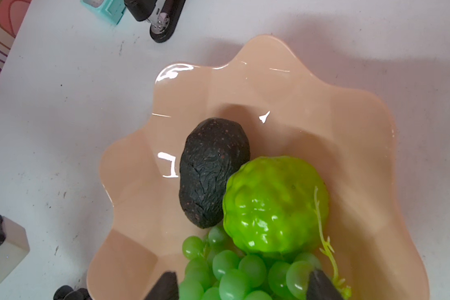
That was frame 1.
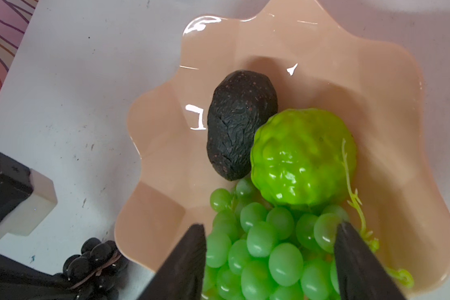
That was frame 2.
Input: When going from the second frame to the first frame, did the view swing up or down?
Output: up
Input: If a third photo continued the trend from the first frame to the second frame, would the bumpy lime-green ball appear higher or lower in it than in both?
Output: higher
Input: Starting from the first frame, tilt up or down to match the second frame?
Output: down
